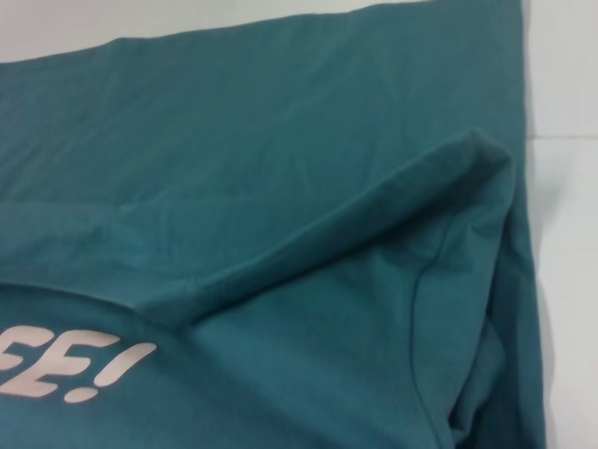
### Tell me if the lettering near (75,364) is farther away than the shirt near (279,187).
No.

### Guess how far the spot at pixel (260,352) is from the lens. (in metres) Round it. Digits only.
0.27

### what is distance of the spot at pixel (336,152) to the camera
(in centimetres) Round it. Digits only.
36

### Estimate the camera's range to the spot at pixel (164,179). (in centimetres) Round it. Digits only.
39

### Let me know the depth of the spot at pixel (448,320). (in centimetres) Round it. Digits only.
25

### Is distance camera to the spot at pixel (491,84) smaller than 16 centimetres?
No.

